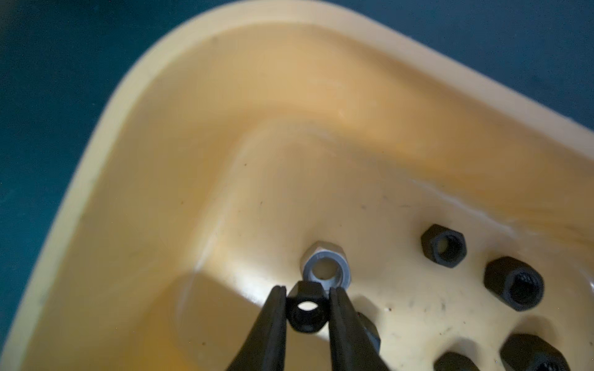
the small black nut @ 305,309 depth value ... 88 mm.
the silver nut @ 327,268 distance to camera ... 114 mm.
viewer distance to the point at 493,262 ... 115 mm.
